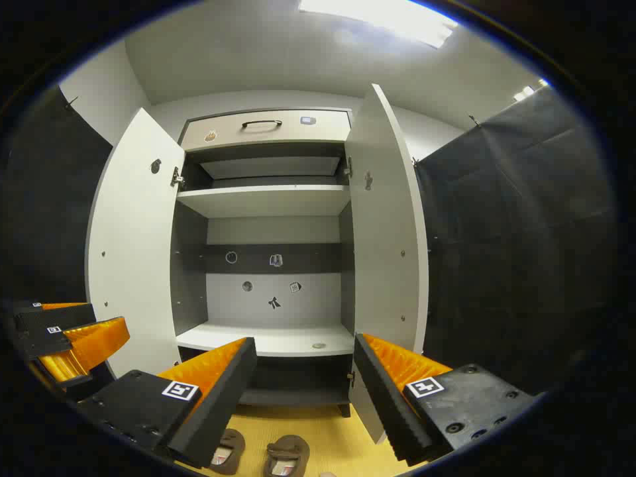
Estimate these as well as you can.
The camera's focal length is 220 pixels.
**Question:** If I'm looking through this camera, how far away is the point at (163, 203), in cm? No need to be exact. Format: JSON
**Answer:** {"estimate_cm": 43}

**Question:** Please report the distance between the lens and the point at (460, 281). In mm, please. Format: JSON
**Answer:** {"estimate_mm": 953}

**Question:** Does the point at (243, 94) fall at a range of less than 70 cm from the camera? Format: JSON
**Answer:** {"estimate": false}

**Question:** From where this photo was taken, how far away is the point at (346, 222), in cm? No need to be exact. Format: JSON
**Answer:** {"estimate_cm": 68}

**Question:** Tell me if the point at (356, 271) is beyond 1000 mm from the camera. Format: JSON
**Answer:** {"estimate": false}

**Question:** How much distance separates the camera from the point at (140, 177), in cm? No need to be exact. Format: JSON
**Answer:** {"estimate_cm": 32}

